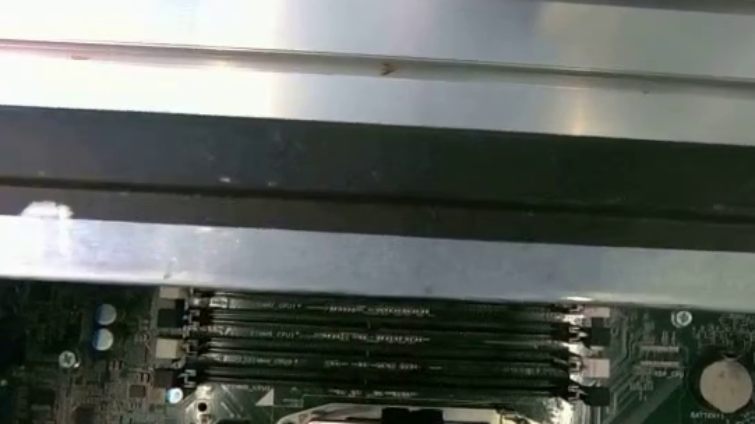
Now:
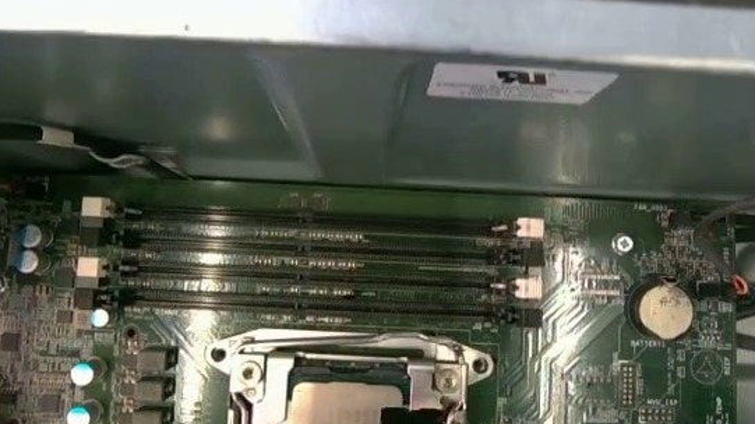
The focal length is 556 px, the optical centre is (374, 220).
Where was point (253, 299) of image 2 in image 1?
[322, 373]
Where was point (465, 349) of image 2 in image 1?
[530, 423]
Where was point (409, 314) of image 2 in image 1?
[476, 388]
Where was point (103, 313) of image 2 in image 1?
[179, 391]
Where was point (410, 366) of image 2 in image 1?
out of view
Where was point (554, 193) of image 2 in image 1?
hidden
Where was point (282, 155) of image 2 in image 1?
hidden
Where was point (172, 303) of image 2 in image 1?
[243, 378]
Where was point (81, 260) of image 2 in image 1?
[160, 341]
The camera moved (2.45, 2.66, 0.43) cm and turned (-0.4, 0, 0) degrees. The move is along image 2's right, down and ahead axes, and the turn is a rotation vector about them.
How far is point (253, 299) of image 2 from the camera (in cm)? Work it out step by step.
In image 1: (322, 373)
Lens distortion: small
Corrected for the turn = (322, 373) rotated by (0.4, 0, 0) degrees = (322, 369)
Shift in y = 369 - 299 = 70 px
Pixels from centre = 369 - 220 = 149 px
Depth = (focal length * move down - pixels from centre * move ahead) / shift = (556 * 2.66 - 149 * 0.43) / 70 = (1478.96 - 64.07) / 70 = 1414.89 / 70 = 20.2 cm
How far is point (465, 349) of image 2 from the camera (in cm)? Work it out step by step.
In image 1: (530, 423)
Lens distortion: small
Corrected for the turn = (530, 423) rotated by (0.4, 0, 0) degrees = (530, 419)
Shift in y = 419 - 349 = 70 px
Pixels from centre = 419 - 220 = 199 px
Depth = (focal length * move down - pixels from centre * move ahead) / shift = (556 * 2.66 - 199 * 0.43) / 70 = (1478.96 - 85.57) / 70 = 1393.39 / 70 = 19.9 cm
